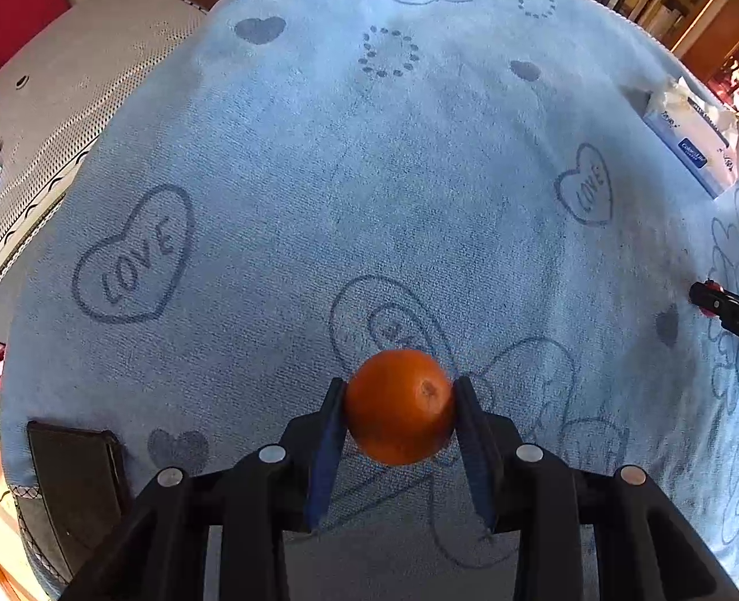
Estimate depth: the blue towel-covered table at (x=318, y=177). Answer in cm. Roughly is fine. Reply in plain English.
Relative to the camera, the blue towel-covered table at (x=318, y=177) sits at a depth of 19 centimetres.

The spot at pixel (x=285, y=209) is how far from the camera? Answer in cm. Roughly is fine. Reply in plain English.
From where the picture was taken, the spot at pixel (x=285, y=209) is about 19 centimetres away.

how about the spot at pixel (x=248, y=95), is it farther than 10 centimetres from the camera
yes

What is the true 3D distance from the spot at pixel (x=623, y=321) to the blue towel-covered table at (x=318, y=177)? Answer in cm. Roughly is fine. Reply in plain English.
Measured point to point, the spot at pixel (x=623, y=321) and the blue towel-covered table at (x=318, y=177) are 22 centimetres apart.

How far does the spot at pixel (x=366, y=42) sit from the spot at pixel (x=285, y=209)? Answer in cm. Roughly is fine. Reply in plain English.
Measured point to point, the spot at pixel (x=285, y=209) and the spot at pixel (x=366, y=42) are 16 centimetres apart.

